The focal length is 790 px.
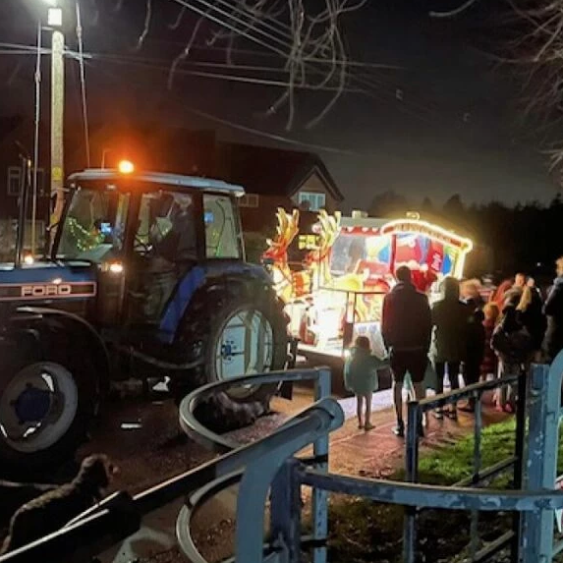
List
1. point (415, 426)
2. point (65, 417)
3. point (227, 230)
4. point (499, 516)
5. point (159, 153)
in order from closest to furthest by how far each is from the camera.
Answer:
point (415, 426) → point (499, 516) → point (65, 417) → point (227, 230) → point (159, 153)

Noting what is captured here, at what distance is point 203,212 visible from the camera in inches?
326

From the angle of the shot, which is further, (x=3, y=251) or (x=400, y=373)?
(x=3, y=251)

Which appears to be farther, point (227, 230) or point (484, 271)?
point (484, 271)

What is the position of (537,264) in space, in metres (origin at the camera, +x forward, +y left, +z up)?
(30.97, -10.12, 0.66)

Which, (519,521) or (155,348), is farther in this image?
(155,348)

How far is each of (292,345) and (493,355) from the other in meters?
2.58

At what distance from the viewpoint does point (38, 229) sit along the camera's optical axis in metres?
22.1

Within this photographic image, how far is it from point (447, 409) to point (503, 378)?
4968mm

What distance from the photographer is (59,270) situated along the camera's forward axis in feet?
25.2

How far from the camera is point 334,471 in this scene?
22.2 ft

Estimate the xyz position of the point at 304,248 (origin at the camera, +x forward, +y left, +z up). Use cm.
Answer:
(2077, -60, 88)

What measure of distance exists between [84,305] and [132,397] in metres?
1.80

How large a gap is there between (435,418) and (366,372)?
102 cm

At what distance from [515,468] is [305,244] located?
16867mm

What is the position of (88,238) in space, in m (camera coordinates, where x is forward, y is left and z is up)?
(8.23, 1.99, 0.45)

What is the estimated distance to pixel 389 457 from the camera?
7106 mm

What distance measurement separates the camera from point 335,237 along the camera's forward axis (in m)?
14.0

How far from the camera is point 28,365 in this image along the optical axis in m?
6.88

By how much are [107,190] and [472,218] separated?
105 feet

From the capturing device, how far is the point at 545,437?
3.13 metres

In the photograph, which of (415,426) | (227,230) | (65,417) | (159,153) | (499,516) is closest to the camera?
(415,426)

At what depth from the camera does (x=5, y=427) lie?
22.4 ft
